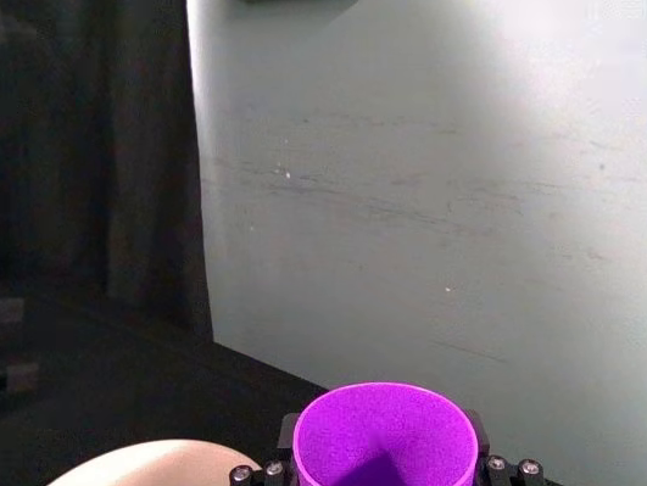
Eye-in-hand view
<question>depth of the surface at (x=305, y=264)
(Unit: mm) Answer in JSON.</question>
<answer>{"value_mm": 905}</answer>
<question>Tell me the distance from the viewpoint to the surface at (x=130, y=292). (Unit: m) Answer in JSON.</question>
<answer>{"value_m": 0.971}</answer>
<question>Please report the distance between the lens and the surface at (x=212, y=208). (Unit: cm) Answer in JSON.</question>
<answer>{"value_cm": 103.1}</answer>
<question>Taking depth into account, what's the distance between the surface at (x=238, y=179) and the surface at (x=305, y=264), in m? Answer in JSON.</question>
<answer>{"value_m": 0.226}</answer>
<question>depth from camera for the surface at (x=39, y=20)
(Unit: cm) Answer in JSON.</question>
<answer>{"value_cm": 81.6}</answer>
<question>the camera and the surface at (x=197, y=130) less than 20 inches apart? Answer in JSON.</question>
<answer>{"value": false}</answer>
